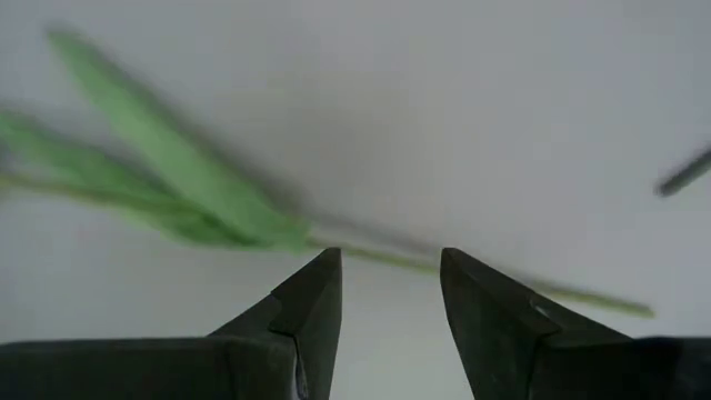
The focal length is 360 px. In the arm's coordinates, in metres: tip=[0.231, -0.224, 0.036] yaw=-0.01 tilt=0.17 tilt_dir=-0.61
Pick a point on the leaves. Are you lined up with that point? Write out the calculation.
Leaves: at (190, 182)
Spot straight below the gripper: (369, 207)
Gap right in the image ≈ -0.064 m
Gap up in the image ≈ 0.018 m
Image right, in the arm's axes = (cos(yaw), sin(yaw)) = (cos(-0.01), sin(-0.01)) = (1.000, -0.010)
Image up, in the arm's axes = (-sin(yaw), cos(yaw)) = (0.010, 1.000)
Move = gap right * image right + gap up * image up = -0.064 * (1.000, -0.010) + 0.018 * (0.010, 1.000) = (-0.064, 0.019) m
New position = tip + move = (0.231, -0.224) + (-0.064, 0.019) = (0.167, -0.205) m
Distance to move = sqrt((-0.064)^2 + 0.019^2) = 0.067 m
Lined up (within 0.02 m)? 0.067 >= 0.02, so no
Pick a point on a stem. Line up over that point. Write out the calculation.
Stem: at (382, 258)
Spot straight below the gripper: (369, 207)
Gap right in the image ≈ 0.005 m
Gap up in the image ≈ -0.025 m
Image right, in the arm's axes = (cos(yaw), sin(yaw)) = (cos(-0.01), sin(-0.01)) = (1.000, -0.010)
Image up, in the arm's axes = (-sin(yaw), cos(yaw)) = (0.010, 1.000)
Move = gap right * image right + gap up * image up = 0.005 * (1.000, -0.010) + (-0.025) * (0.010, 1.000) = (0.005, -0.025) m
New position = tip + move = (0.231, -0.224) + (0.005, -0.025) = (0.236, -0.249) m
Distance to move = sqrt(0.005^2 + (-0.025)^2) = 0.025 m
Lined up already (within 0.02 m)? 0.025 >= 0.02, so no
